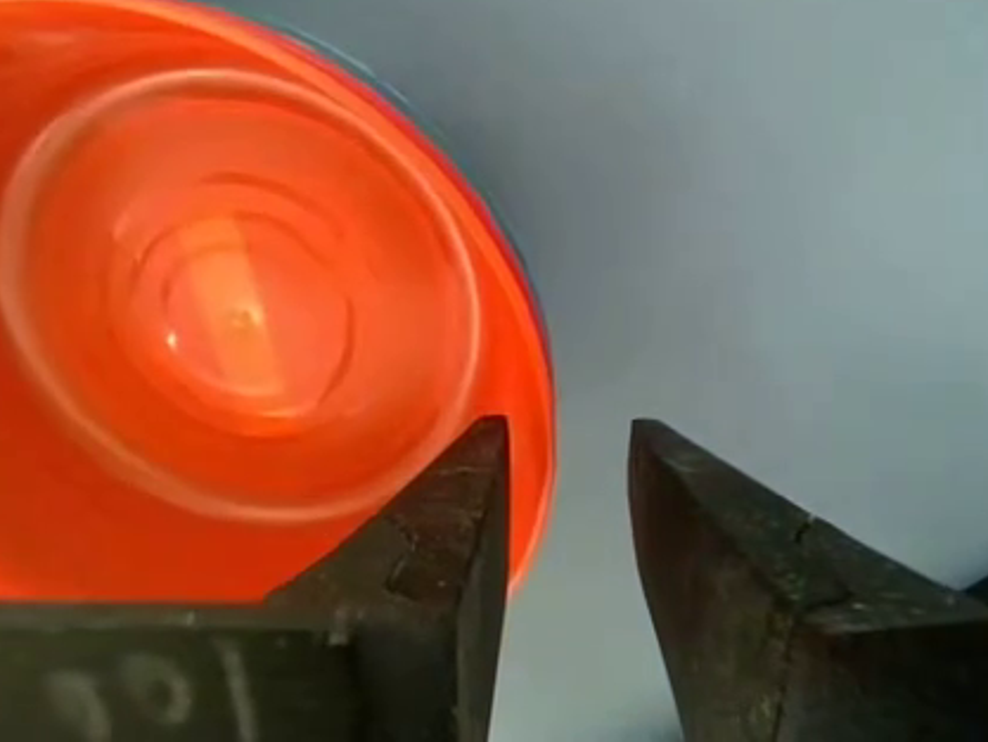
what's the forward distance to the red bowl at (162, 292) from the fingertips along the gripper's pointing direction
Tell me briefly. Looks like 1.0 in.
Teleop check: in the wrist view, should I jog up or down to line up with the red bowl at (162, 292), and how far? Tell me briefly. Move 0.6 in up.
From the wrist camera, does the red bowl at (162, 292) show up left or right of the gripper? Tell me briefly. Left, no doubt.
